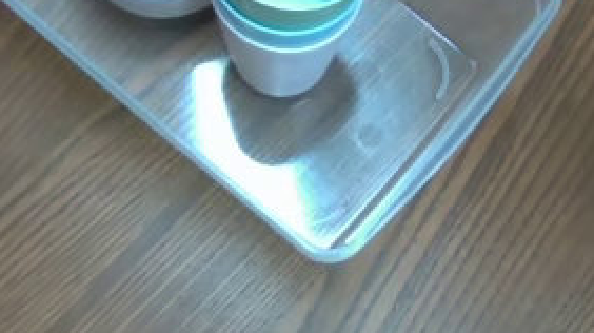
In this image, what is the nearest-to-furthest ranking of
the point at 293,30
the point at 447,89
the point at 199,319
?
the point at 293,30 < the point at 199,319 < the point at 447,89

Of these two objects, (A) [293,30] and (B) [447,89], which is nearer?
(A) [293,30]

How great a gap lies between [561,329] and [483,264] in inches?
2.24

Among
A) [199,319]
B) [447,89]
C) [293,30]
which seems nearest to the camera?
[293,30]

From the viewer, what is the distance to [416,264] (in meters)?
0.39

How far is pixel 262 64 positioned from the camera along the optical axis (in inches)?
13.97

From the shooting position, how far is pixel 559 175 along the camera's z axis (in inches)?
15.97

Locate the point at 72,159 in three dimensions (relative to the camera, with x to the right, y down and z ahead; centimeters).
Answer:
(-13.0, -0.4, 40.1)

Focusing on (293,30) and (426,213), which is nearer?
(293,30)

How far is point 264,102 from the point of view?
16.26 inches

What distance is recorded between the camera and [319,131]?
40.9 centimetres

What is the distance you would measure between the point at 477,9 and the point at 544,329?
185 mm

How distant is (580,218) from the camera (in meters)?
0.40

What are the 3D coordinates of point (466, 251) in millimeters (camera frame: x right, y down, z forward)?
(98, 50, 393)

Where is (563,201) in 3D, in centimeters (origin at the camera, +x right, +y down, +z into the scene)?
(15.9, 2.1, 40.2)

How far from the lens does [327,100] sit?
0.41 meters

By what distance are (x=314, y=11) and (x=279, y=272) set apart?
157mm

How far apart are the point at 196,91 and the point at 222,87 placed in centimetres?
1.5

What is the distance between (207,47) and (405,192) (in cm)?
17.9

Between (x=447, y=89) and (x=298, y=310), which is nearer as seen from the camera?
(x=298, y=310)

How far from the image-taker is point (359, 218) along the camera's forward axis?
1.299 feet

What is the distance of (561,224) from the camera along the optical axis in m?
0.40

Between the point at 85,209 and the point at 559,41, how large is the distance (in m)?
0.31
